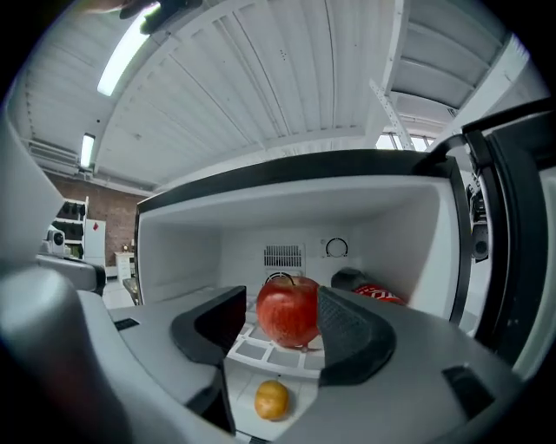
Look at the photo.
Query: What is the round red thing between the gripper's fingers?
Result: It is an apple.
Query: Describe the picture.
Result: A robot gripper reaches into an open white compartment with a dark rim, holding items including a red apple, inside a large room with a white metal ceiling.
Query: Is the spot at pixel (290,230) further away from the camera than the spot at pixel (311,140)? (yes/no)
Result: no
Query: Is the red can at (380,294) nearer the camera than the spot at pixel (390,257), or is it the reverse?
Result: the red can at (380,294)
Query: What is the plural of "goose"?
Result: Geese.
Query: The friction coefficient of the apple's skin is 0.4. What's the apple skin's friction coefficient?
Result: The apple skin's friction coefficient is 0.4.
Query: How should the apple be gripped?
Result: Gently, to avoid bruising it.
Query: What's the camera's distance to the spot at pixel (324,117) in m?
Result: around 1.59 m
